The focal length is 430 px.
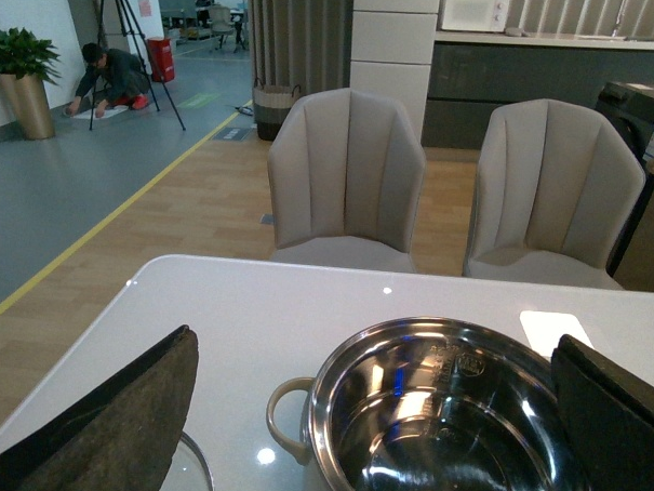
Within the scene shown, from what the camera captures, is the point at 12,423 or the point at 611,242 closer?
the point at 12,423

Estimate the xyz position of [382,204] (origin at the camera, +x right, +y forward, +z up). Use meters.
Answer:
(0.179, 1.397, 0.131)

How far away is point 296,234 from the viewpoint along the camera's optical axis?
1439 mm

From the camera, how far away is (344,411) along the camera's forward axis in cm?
39.6

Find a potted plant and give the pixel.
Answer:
(27, 80)

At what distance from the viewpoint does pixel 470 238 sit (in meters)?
1.353

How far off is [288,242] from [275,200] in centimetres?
15.2

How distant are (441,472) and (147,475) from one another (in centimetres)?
40.1

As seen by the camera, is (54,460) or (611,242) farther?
(611,242)

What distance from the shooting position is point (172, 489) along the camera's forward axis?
0.431 metres

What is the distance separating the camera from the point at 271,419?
1.171 ft

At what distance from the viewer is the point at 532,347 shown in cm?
62.9

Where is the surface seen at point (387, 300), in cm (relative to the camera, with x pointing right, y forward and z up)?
(10.1, 71.6, -9.1)

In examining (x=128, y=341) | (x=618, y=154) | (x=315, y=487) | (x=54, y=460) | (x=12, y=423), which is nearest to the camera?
(x=54, y=460)

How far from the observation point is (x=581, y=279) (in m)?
1.282

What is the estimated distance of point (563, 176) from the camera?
1.280m

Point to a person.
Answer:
(109, 77)

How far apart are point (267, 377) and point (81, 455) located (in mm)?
527

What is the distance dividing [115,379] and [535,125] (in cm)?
138.4
